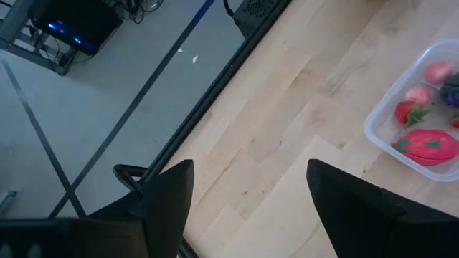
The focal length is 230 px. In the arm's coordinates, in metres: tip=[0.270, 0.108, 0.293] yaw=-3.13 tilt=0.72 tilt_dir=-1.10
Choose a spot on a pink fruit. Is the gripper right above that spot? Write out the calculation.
Pink fruit: pixel (440, 70)
Spot straight below the gripper: (305, 190)
Error right in the picture: about 0.200 m
Error up in the picture: about 0.159 m
Picture right, in the arm's axes = (cos(yaw), sin(yaw)) = (cos(-3.13), sin(-3.13)) = (-1.000, -0.012)
Picture up, in the arm's axes = (-sin(yaw), cos(yaw)) = (0.012, -1.000)
Move = error right * picture right + error up * picture up = 0.200 * (-1.000, -0.012) + 0.159 * (0.012, -1.000) = (-0.198, -0.161) m
Goal = tip + move = (0.270, 0.108) + (-0.198, -0.161) = (0.072, -0.053) m
Length of the move = sqrt((-0.198)^2 + (-0.161)^2) = 0.255 m
Lined up (within 0.02 m)? 0.255 >= 0.02, so no
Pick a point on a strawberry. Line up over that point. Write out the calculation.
Strawberry: pixel (410, 113)
Spot straight below the gripper: (305, 190)
Error right in the picture: about 0.153 m
Error up in the picture: about 0.100 m
Picture right, in the arm's axes = (cos(yaw), sin(yaw)) = (cos(-3.13), sin(-3.13)) = (-1.000, -0.012)
Picture up, in the arm's axes = (-sin(yaw), cos(yaw)) = (0.012, -1.000)
Move = error right * picture right + error up * picture up = 0.153 * (-1.000, -0.012) + 0.100 * (0.012, -1.000) = (-0.152, -0.102) m
Goal = tip + move = (0.270, 0.108) + (-0.152, -0.102) = (0.118, 0.006) m
Length of the move = sqrt((-0.152)^2 + (-0.102)^2) = 0.183 m
Lined up already (within 0.02 m)? 0.183 >= 0.02, so no
